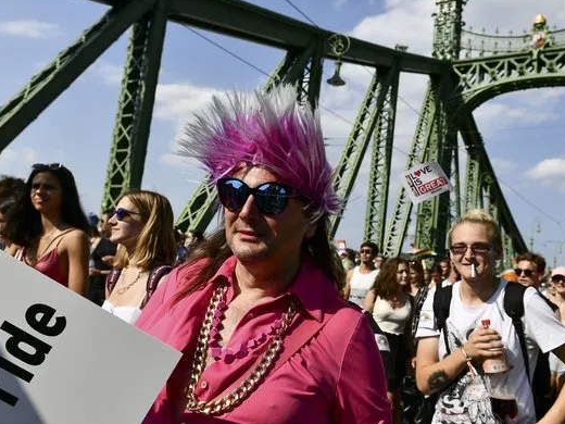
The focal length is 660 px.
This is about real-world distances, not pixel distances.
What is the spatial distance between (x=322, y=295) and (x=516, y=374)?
3.92 ft

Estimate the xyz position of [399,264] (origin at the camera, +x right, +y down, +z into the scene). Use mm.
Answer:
(1115, 503, 6238)

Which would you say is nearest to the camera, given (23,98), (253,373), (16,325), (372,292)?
(16,325)

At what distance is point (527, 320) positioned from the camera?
8.00ft

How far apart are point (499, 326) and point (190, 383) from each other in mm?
1418

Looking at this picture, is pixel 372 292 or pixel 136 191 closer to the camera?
pixel 136 191

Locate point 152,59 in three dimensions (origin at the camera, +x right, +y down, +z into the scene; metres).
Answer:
(-1.98, -2.32, 10.03)

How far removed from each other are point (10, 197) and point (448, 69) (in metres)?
19.8

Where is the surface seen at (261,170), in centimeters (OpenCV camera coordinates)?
(-5, -10, 164)

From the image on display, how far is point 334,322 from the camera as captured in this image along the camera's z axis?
1.54 metres

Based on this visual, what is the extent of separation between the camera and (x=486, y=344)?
2.39 m

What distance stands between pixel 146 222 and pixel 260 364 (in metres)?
2.07

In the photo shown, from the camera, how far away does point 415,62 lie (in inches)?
795

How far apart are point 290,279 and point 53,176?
2096 millimetres

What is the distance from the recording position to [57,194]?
11.0ft

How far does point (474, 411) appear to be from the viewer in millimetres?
2448

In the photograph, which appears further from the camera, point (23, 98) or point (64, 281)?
point (23, 98)

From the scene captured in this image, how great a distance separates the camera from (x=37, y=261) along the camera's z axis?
3.24 metres

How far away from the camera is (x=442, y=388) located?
253 cm

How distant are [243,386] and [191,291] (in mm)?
347

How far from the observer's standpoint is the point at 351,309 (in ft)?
5.25

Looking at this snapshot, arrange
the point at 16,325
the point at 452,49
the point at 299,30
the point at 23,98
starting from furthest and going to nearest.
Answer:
the point at 452,49 > the point at 299,30 > the point at 23,98 > the point at 16,325

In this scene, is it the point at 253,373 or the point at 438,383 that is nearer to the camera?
the point at 253,373
